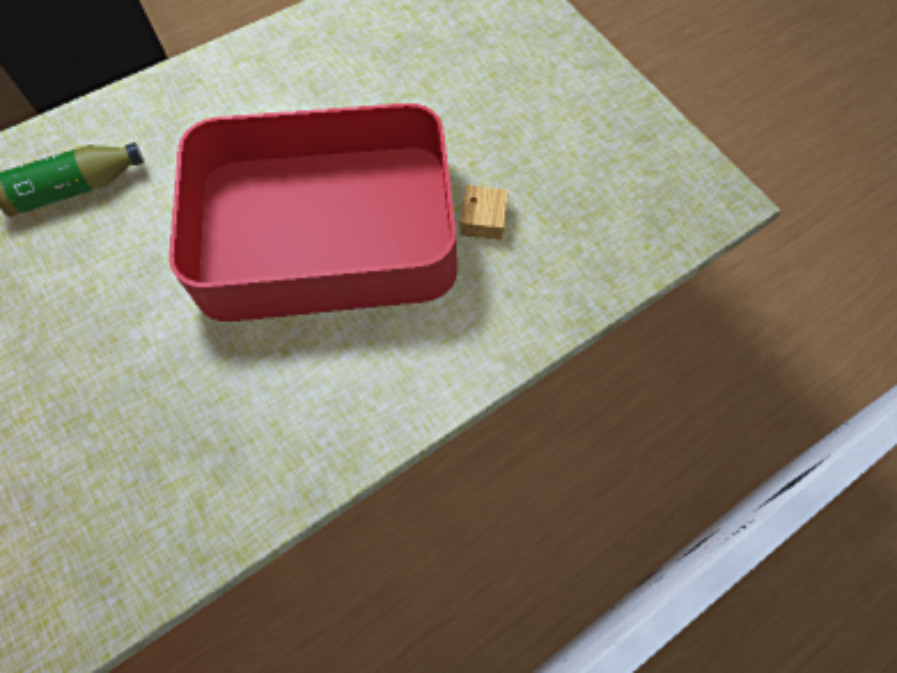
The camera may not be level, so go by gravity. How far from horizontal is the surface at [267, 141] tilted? ~90°
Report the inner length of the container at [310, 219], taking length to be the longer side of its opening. ~13.0 inches
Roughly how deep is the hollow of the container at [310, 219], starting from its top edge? ~3.5 inches
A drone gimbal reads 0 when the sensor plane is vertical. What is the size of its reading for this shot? ~66°
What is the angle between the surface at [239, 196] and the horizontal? ~0°
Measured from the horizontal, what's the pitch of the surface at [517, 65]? ~0°
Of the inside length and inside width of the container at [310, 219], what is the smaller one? ~9.6 inches
